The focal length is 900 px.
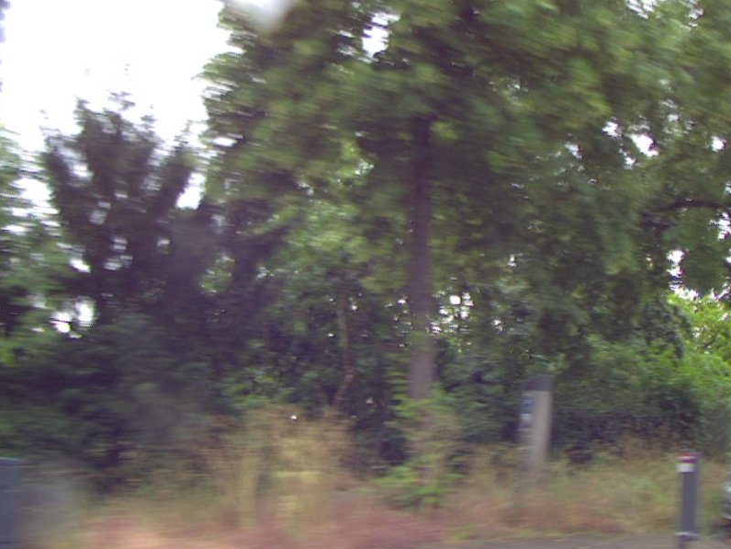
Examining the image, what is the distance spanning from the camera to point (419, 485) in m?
9.08

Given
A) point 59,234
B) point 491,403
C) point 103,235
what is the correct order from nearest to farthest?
point 59,234 → point 103,235 → point 491,403

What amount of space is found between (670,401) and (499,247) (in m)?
9.72

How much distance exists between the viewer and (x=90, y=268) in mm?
11832

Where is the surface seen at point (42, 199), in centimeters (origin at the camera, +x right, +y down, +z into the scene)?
(-394, -88, 1097)

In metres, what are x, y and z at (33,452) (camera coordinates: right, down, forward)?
(-3.94, 2.01, 10.35)

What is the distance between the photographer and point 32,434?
409 inches

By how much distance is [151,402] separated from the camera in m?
11.4

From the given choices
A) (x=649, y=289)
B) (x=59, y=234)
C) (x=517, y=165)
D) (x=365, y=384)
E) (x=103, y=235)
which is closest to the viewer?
(x=517, y=165)

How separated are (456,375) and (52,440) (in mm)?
8297

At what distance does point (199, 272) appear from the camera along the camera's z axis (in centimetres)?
1284

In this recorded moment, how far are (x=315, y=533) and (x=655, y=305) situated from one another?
15273mm

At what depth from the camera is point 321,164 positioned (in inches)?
338

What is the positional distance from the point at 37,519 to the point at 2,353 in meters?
4.50

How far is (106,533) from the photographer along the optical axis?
23.9 feet

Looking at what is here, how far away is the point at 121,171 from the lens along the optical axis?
431 inches

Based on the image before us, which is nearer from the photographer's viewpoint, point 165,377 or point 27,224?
point 27,224

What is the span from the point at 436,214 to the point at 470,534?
5008mm

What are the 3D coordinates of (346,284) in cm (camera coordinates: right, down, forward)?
(-41, 21, 1824)

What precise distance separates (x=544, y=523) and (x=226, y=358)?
19.4 feet

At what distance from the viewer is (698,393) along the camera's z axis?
1887cm

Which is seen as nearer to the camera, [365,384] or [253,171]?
[253,171]

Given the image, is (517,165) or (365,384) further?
(365,384)
